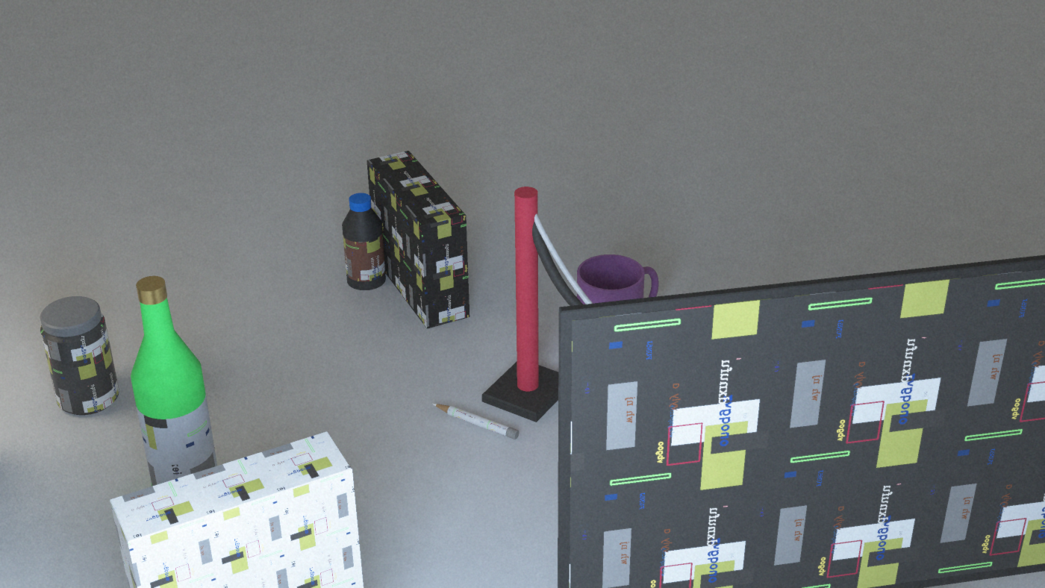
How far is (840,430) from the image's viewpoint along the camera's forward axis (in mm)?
1268

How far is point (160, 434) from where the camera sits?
161.8cm

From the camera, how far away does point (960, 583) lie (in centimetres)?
159.6

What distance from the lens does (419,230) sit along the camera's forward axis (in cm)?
192.7

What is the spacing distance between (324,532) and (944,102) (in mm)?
1628

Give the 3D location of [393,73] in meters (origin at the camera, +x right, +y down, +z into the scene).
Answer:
(-0.233, -0.399, 2.680)

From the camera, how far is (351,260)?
2.064 metres

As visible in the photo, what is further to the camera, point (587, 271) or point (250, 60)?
point (250, 60)

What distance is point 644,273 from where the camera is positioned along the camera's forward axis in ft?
6.305

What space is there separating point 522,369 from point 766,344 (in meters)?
0.676

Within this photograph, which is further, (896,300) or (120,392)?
(120,392)

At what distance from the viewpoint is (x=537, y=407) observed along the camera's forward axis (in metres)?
1.836

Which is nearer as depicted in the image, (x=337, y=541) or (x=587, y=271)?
(x=337, y=541)

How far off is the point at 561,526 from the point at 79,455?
769 millimetres

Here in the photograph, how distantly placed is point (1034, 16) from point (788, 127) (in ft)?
2.331

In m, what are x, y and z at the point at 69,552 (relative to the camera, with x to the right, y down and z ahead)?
(-0.504, 0.288, 1.650)

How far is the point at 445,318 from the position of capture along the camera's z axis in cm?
201.0
